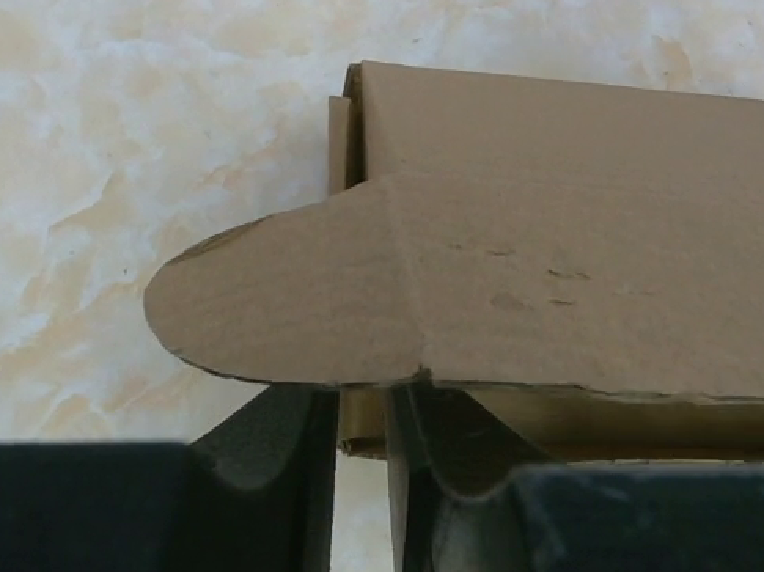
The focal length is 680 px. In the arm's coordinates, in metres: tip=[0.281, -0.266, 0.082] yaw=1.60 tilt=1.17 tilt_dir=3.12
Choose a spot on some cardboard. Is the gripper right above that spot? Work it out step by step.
Cardboard: at (513, 239)
Spot straight below the gripper: (364, 334)
Error right in the picture ~ 0.013 m
Error up in the picture ~ 0.004 m
Picture right, in the arm's axes = (cos(yaw), sin(yaw)) = (cos(1.60), sin(1.60)) = (-0.029, 1.000)
Picture up, in the arm's axes = (-sin(yaw), cos(yaw)) = (-1.000, -0.029)
Move = error right * picture right + error up * picture up = 0.013 * (-0.029, 1.000) + 0.004 * (-1.000, -0.029) = (-0.004, 0.013) m
Target = tip + move = (0.281, -0.266) + (-0.004, 0.013) = (0.277, -0.253) m
Length of the move = sqrt((-0.004)**2 + 0.013**2) = 0.014 m
Lined up (within 0.02 m)? 0.014 < 0.02, so yes
